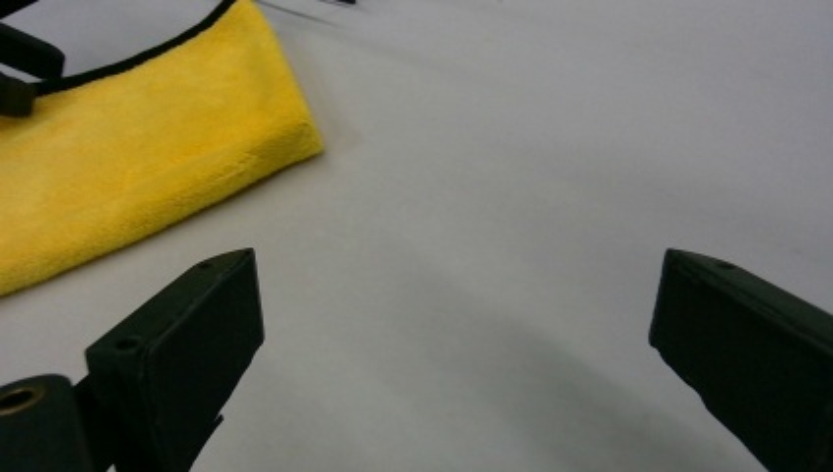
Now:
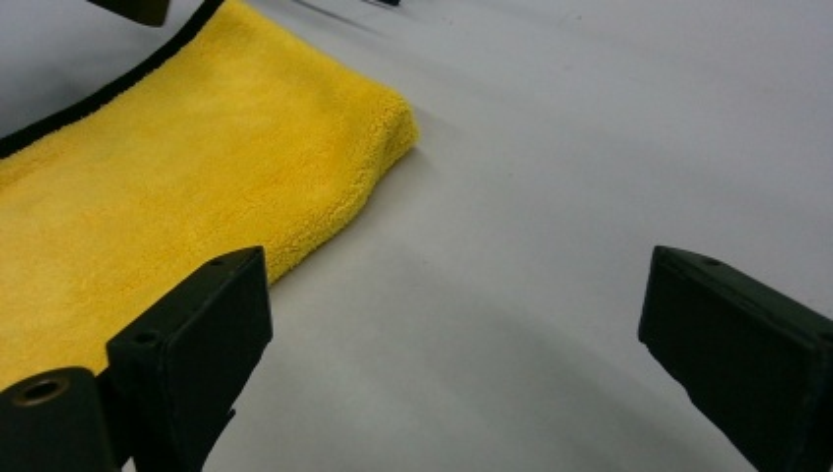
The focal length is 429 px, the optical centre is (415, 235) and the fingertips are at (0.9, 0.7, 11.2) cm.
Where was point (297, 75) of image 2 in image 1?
[258, 72]
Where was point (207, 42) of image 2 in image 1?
[219, 30]
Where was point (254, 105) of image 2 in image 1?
[221, 88]
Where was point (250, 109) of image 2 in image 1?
[216, 90]
